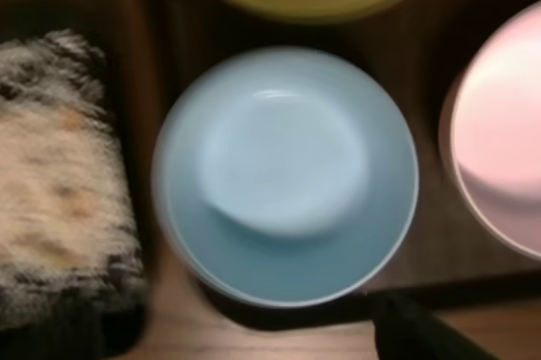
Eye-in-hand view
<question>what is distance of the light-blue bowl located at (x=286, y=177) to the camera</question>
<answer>9.4 inches.</answer>
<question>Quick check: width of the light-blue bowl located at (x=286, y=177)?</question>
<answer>Probably around 4.9 inches.</answer>
